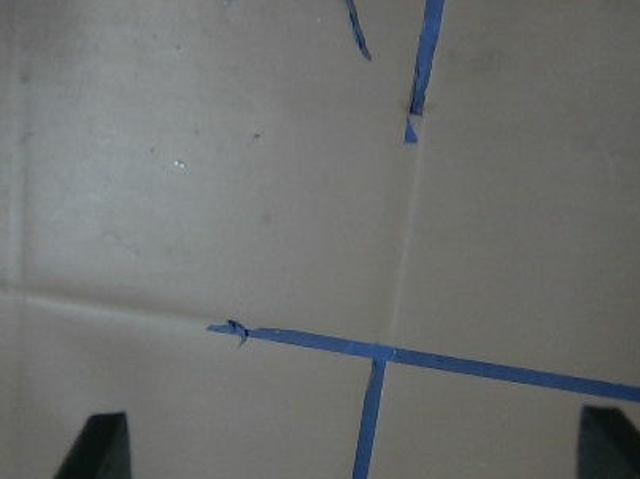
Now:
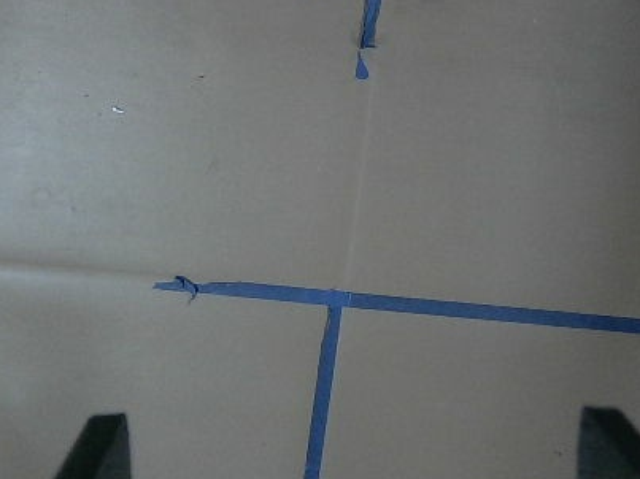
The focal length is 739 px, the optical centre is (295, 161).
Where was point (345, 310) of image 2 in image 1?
[390, 364]
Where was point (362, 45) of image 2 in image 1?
[412, 111]
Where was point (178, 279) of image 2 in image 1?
[230, 323]
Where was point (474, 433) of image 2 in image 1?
out of view
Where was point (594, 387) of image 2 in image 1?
out of view
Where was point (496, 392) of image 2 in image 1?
[540, 457]
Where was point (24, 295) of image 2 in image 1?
[91, 329]
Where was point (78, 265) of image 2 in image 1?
[140, 304]
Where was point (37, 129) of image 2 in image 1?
[107, 178]
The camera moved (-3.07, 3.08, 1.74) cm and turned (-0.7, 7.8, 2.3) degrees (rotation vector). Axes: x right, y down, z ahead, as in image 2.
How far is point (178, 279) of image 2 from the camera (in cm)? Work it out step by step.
In image 1: (230, 323)
Lens distortion: small
With the camera's turn undone = (230, 323) rotated by (0.7, -7.8, -2.3) degrees = (134, 321)
Shift in x = 134 − 178 = -44 px
Pixels from centre = 134 − 295 = -161 px
Depth = (focal length × move right − pixels from centre × move ahead) ÷ shift = (739 × (-3.07) − (-161) × 1.74) ÷ (-44) = (-2268.73 − (-280.14)) ÷ (-44) = -1988.59 ÷ (-44) = 45.2 cm
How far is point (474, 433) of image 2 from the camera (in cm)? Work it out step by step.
In image 1: out of view, so can't triangulate
Depth ≈ 48.3 cm
